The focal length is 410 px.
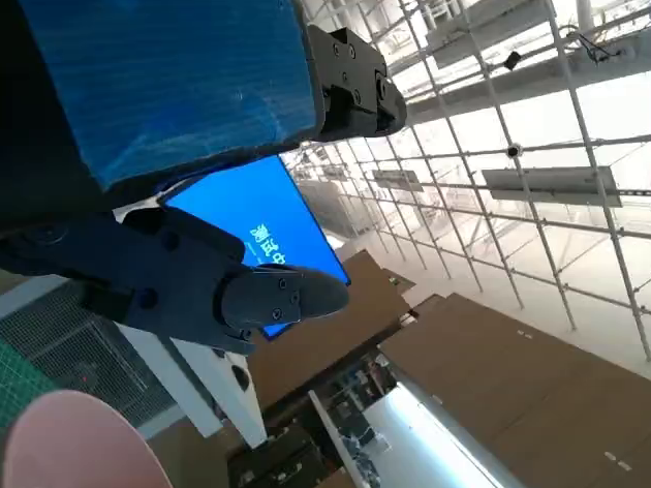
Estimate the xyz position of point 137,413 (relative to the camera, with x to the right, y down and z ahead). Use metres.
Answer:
(-0.557, 0.502, 1.189)

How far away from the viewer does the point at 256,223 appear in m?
1.018

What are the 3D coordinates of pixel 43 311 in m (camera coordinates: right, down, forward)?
(-0.751, 0.181, 1.068)

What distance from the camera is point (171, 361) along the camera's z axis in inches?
40.25

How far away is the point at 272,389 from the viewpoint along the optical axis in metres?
2.928

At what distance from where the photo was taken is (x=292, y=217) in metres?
1.072

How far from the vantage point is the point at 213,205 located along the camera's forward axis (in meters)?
0.954

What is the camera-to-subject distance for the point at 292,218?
1.073 meters

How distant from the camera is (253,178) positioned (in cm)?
100.4

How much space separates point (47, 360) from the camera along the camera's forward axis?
1.090 meters

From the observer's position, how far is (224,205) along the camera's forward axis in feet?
3.182
